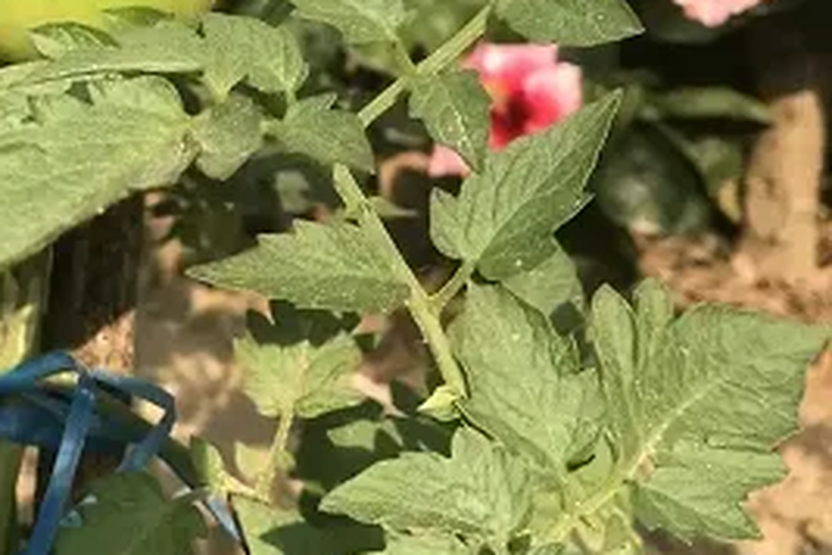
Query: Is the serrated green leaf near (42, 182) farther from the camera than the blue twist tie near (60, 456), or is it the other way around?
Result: blue twist tie
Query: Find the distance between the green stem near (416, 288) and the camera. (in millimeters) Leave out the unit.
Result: 543
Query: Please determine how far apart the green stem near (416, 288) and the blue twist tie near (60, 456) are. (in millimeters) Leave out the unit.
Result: 158
